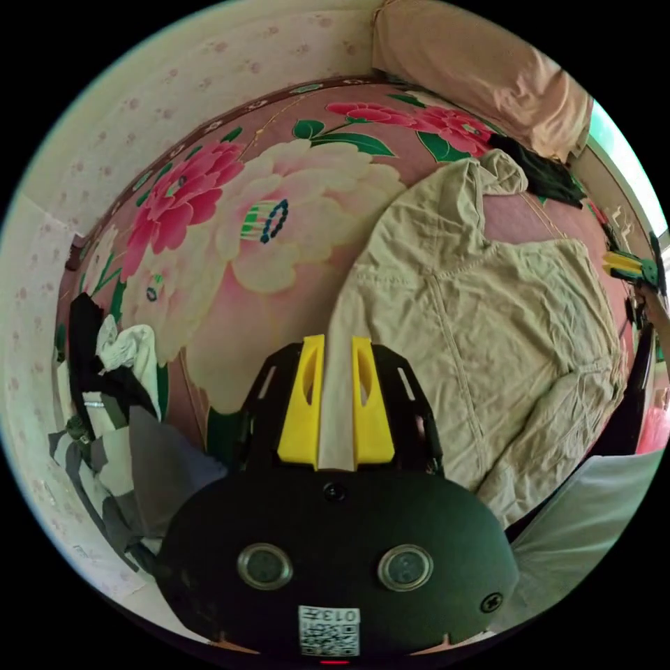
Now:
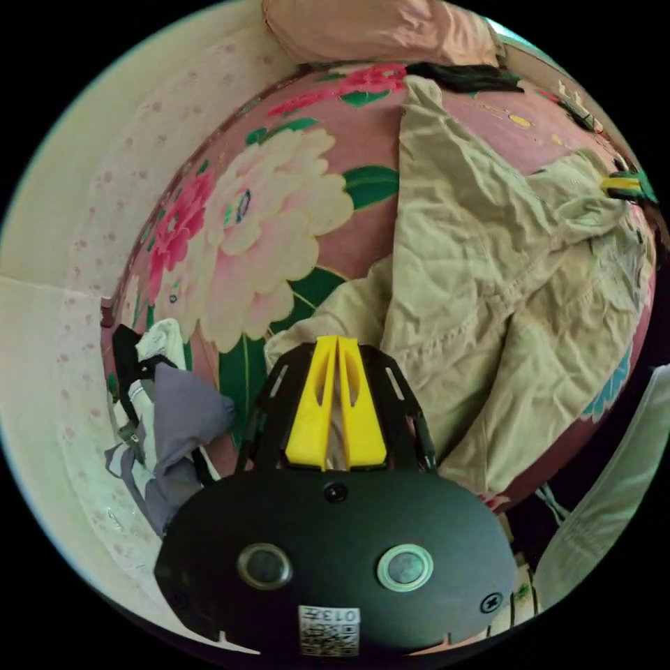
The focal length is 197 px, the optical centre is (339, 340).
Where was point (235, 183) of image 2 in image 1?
[269, 181]
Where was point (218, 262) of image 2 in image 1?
[223, 285]
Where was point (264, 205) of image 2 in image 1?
[304, 239]
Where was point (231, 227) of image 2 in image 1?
[251, 242]
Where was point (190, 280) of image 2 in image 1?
[179, 284]
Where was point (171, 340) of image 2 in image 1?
[142, 355]
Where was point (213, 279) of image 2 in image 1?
[214, 306]
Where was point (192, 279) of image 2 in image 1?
[182, 285]
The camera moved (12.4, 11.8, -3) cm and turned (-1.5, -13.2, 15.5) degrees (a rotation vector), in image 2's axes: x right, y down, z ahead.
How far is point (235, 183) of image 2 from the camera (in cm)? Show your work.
Match in image 1: (269, 181)
Lens distortion: too large to triangulate
Depth by eye ~ 40.7 cm
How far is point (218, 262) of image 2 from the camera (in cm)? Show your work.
Match in image 1: (223, 285)
Lens distortion: too large to triangulate
Depth by eye ~ 37.3 cm
